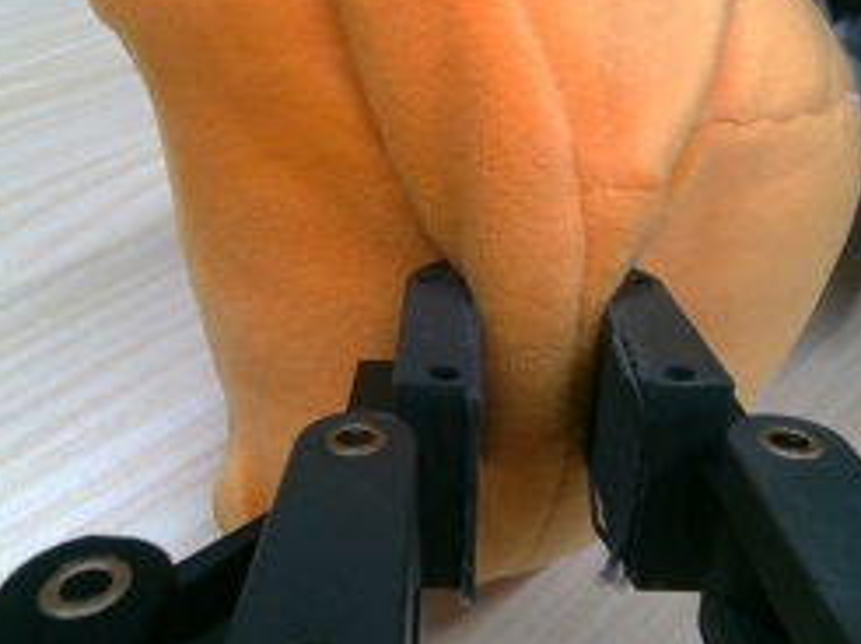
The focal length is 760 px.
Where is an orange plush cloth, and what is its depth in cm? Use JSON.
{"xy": [495, 68], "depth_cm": 8.4}
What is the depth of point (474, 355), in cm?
8.3
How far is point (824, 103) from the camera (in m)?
0.113
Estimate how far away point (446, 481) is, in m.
0.078
